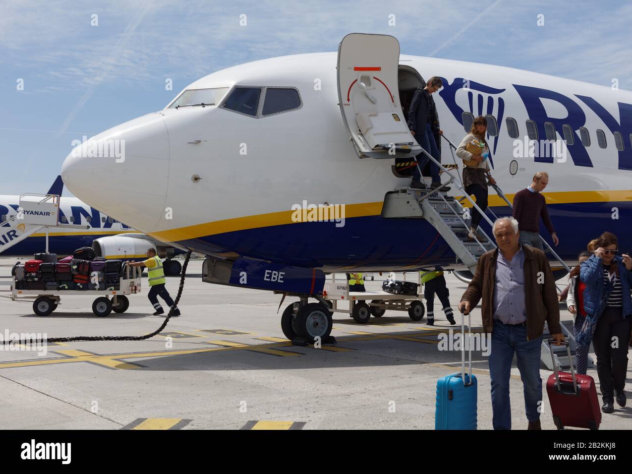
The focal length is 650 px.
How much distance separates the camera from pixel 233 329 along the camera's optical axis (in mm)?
14882

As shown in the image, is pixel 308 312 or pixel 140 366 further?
pixel 308 312

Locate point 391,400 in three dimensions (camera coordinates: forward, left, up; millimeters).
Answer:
(7450, -860, -1869)

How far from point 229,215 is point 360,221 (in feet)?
7.25

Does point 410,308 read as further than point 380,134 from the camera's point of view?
Yes

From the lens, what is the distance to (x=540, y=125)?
12782 mm

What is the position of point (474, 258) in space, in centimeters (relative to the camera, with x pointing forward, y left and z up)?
(1025, -248, -33)

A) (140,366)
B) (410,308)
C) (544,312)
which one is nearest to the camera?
(544,312)

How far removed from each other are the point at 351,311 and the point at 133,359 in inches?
289

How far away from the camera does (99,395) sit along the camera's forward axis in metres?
7.64

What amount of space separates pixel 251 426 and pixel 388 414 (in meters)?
1.47

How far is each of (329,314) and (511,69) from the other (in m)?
6.45

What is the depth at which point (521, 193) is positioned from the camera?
31.3 ft

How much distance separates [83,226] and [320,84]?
75.4 ft

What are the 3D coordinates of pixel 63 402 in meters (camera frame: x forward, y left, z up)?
(7.26, 2.81, -1.83)

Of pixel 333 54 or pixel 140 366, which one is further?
pixel 333 54

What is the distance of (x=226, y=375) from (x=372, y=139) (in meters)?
4.28

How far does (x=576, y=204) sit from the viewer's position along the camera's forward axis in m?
12.8

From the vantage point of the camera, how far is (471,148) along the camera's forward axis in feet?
33.4

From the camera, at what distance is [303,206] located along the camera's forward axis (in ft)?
34.3

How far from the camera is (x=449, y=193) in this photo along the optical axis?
1176 cm

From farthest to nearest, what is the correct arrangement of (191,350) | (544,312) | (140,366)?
(191,350)
(140,366)
(544,312)

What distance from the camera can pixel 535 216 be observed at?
31.2 ft
